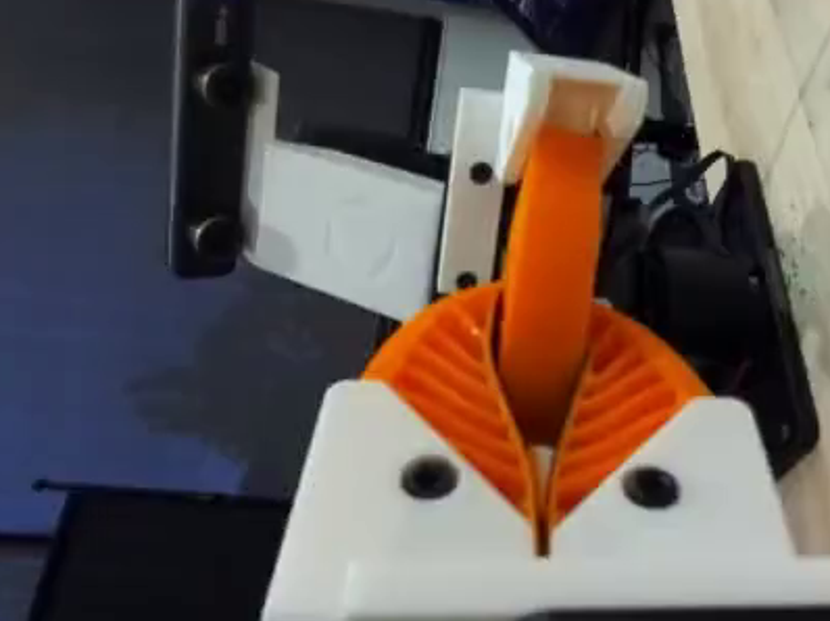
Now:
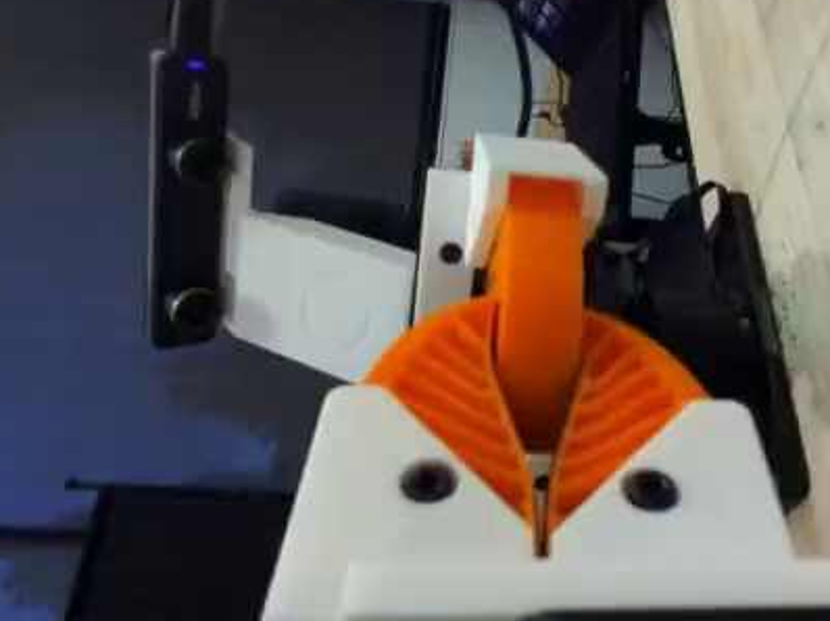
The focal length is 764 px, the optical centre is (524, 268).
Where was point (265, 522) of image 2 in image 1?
[240, 528]
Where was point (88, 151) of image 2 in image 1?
[72, 150]
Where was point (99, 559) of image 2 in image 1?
[65, 562]
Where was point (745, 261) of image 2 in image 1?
[753, 224]
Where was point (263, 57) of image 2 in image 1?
hidden
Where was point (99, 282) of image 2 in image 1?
[77, 282]
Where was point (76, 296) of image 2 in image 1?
[53, 296]
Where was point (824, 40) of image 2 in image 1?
out of view
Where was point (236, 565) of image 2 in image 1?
[208, 571]
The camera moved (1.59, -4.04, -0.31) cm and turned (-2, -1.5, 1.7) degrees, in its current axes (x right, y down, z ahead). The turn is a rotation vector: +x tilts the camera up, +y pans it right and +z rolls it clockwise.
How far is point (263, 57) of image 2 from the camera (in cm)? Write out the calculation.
In image 1: hidden, so can't triangulate
Depth by eye: about 271.2 cm
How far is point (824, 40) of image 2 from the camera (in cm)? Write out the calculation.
In image 1: out of view, so can't triangulate
Depth by eye: about 40.0 cm
